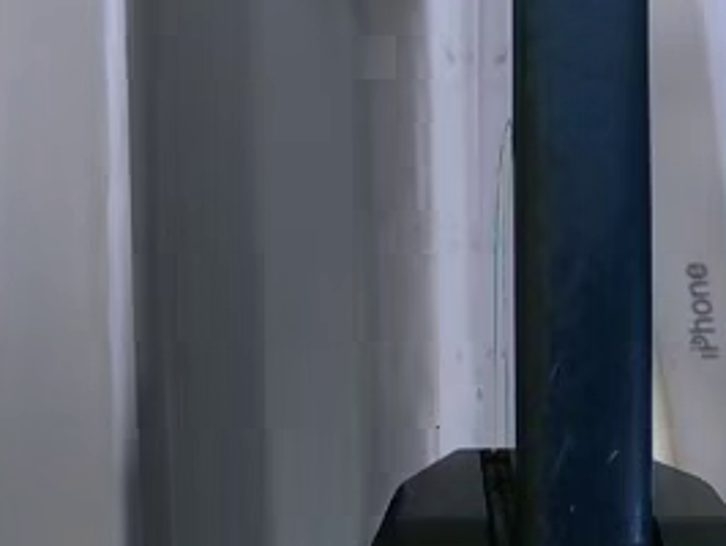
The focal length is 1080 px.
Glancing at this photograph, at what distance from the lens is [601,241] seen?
0.234 ft

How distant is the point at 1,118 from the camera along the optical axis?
104mm

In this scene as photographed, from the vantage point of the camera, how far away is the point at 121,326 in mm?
105

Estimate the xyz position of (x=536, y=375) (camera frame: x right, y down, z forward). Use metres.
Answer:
(0.011, 0.007, 0.070)

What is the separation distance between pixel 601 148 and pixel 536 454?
21mm

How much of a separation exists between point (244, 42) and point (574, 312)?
0.274 feet

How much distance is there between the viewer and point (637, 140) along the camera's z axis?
73mm

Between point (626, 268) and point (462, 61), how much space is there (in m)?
0.102

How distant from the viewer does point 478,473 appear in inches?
3.35

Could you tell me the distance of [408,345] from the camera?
0.163m

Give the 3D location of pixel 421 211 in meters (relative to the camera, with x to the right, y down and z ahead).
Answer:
(0.009, -0.009, 0.165)

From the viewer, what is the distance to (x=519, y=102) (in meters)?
0.075

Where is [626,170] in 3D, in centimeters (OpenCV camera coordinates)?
(1.8, -0.7, 7.2)

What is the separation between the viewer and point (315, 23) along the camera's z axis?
0.155m

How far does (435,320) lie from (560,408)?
0.097 m

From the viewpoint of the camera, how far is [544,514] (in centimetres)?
6.7
